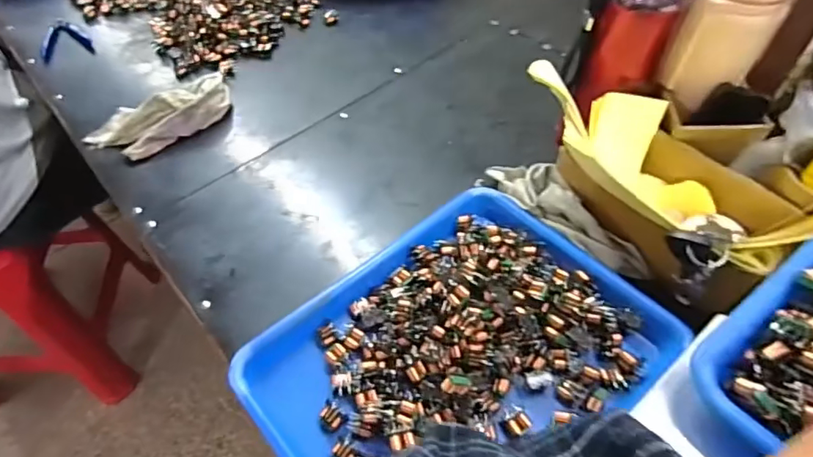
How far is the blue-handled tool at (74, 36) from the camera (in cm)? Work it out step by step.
Edges: (40, 48), (95, 48)
Real size across the line of sight ≈ 9.1 cm
Size in pixels = 95 - 40 = 55 px
Focal length ≈ 530 px
Depth = focal length * real size / size in pixels = 530 * 9.1 / 55 = 87.7 cm
